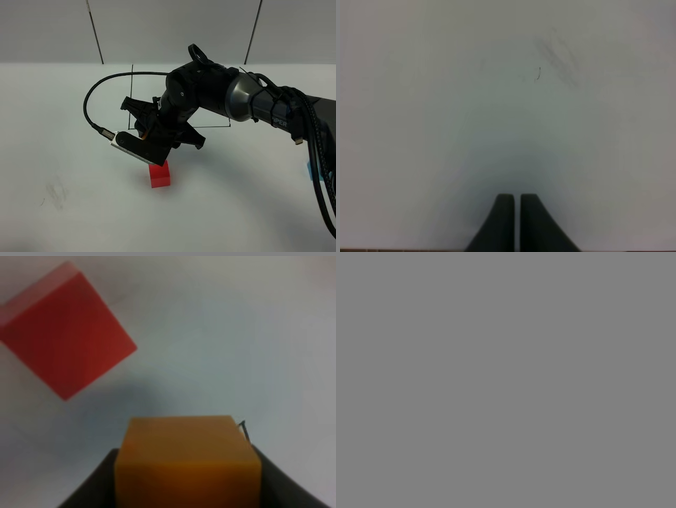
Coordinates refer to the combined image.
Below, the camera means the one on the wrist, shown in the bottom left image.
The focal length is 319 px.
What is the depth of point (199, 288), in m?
0.180
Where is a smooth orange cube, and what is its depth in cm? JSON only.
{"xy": [186, 447], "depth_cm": 10.0}
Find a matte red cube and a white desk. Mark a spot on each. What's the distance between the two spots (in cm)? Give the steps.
Matte red cube: pixel (65, 334), depth ≈ 12.4 cm
White desk: pixel (236, 334), depth ≈ 20.3 cm
Difference in the image plane ≈ 8.3 cm
Depth difference = 20.3 - 12.4 = 7.9 cm
Total distance = sqrt(difference in the image plane^2 + depth difference^2) = sqrt(8.3^2 + 7.9^2) = 11.5 cm
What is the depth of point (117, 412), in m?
0.196
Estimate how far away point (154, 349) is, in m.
0.186
